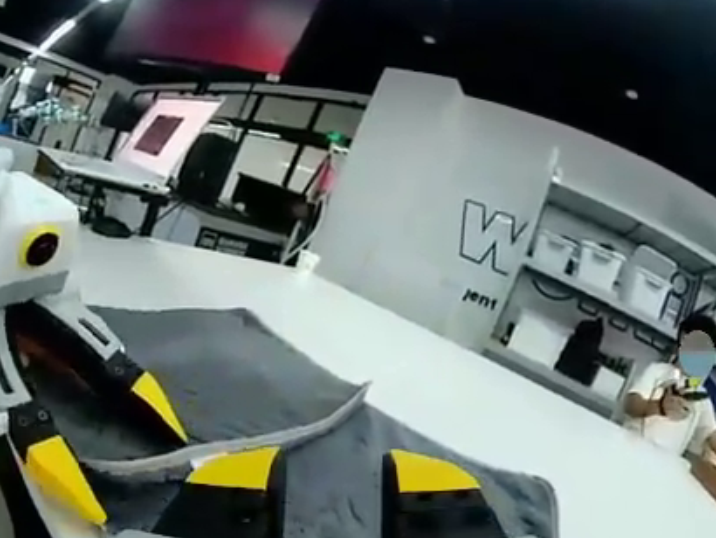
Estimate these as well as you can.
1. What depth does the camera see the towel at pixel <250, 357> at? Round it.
about 0.4 m
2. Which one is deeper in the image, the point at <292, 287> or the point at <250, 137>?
the point at <250, 137>
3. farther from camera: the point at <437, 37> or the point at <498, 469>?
the point at <437, 37>
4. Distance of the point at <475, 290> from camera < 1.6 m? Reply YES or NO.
NO
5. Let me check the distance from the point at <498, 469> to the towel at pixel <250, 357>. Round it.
about 0.3 m
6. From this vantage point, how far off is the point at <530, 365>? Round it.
about 2.0 m
